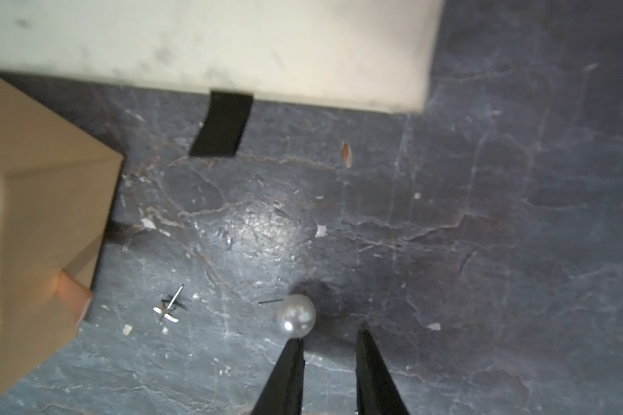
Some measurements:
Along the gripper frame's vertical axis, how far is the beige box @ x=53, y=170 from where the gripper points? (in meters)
Up: 0.069 m.
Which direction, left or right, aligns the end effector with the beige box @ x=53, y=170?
Left.
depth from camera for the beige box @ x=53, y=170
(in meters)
Roughly 0.062 m.
